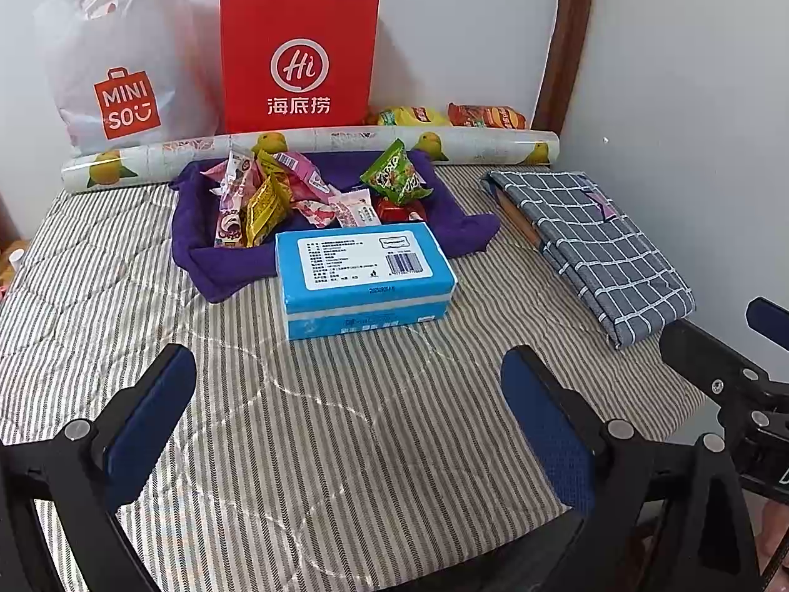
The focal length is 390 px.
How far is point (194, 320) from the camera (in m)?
0.348
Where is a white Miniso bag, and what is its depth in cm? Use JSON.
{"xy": [113, 38], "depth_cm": 38.4}
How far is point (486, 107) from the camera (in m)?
0.727
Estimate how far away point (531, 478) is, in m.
0.245
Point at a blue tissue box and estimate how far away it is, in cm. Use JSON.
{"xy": [363, 278], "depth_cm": 32.9}
